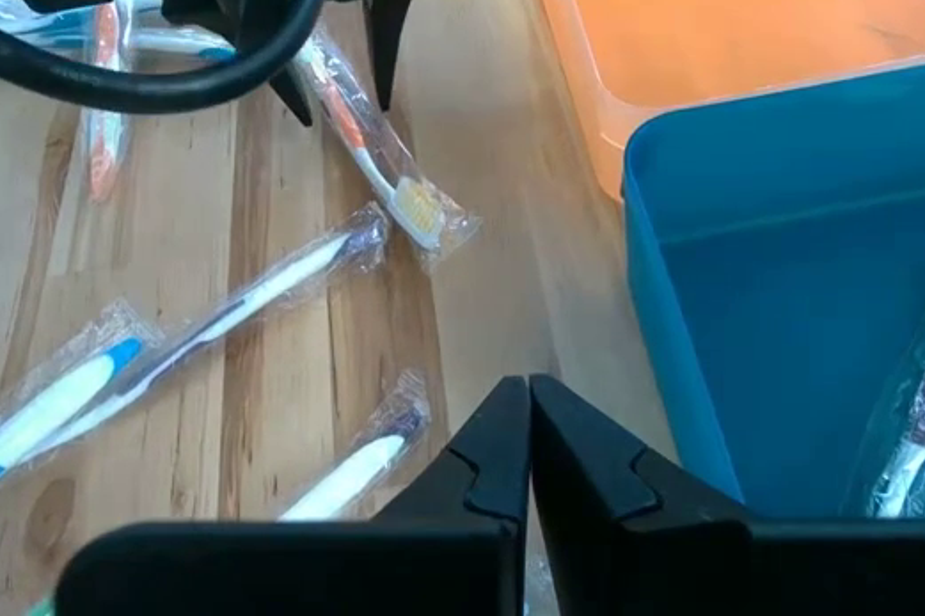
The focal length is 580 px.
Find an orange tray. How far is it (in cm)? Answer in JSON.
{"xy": [672, 41], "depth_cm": 27.7}
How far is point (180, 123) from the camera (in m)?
0.289
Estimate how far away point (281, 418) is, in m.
0.216
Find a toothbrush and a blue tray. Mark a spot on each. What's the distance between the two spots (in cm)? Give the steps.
Toothbrush: pixel (0, 453), depth ≈ 20.5 cm
Blue tray: pixel (814, 192), depth ≈ 21.6 cm
Offset in the image plane ≈ 31.3 cm
Depth offset = 21.6 - 20.5 = 1.1 cm
Total distance = sqrt(offset in the image plane^2 + depth offset^2) = sqrt(31.3^2 + 1.1^2) = 31.3 cm
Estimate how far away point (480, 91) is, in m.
0.277
